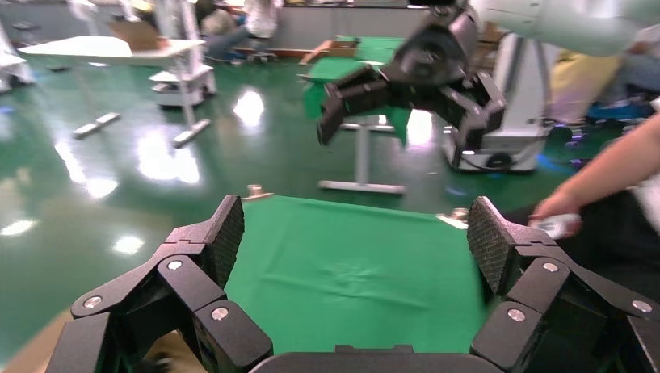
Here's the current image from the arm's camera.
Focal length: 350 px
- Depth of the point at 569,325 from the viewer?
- 10.0 centimetres
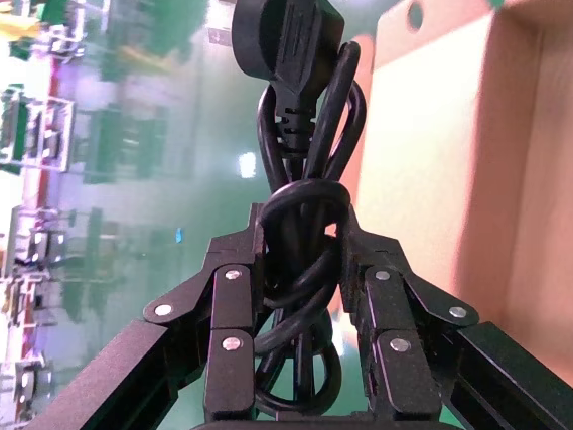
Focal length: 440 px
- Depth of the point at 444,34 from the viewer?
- 37.6 centimetres
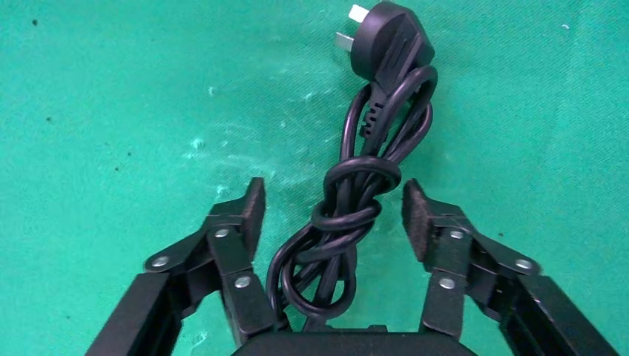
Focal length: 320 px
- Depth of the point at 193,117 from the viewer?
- 15.1 centimetres
